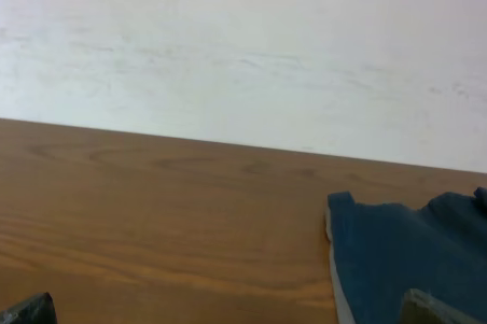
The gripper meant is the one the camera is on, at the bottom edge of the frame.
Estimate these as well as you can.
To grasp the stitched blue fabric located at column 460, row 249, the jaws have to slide right.
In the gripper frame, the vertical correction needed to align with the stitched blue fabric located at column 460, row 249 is 14 centimetres down.
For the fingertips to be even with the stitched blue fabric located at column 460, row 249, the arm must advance 24 centimetres.
